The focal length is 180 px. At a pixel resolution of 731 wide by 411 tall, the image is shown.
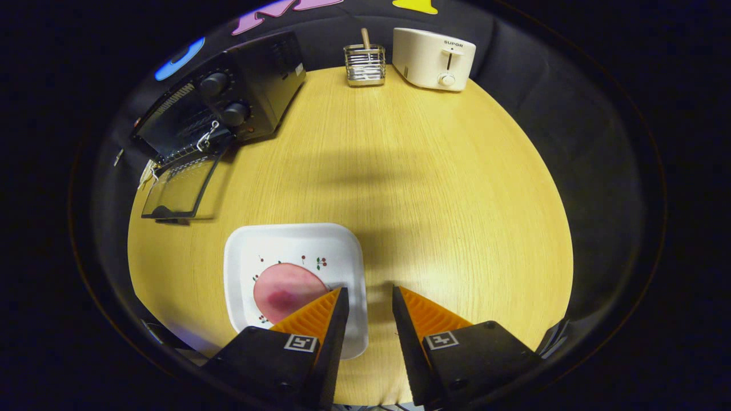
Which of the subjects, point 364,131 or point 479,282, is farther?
point 364,131

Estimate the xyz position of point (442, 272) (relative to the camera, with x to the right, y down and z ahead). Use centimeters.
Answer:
(6.7, 6.9, 15.3)

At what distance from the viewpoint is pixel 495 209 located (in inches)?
6.87

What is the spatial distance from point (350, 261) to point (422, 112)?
10.53 inches

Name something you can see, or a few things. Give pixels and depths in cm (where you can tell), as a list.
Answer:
- round wooden table (433, 188): 19.0 cm
- black toaster oven (240, 96)
- wire utensil holder (364, 65)
- cream pop-up toaster (433, 57)
- white square plate (297, 242): 17.1 cm

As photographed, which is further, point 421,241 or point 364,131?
point 364,131

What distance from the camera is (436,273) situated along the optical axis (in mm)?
154

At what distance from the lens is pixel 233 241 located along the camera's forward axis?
0.16 meters

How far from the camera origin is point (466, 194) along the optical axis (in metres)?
0.18

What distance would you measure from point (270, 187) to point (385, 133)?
16.9cm

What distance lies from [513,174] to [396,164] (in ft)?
0.55

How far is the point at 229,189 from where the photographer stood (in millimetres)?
210

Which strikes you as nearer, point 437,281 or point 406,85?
point 437,281

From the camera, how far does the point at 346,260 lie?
0.16 meters

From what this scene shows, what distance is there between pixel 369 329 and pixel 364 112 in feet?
1.06

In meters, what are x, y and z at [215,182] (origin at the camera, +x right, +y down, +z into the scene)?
(-0.259, -0.050, 0.220)

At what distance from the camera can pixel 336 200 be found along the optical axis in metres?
0.19

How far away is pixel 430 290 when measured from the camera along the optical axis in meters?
0.15
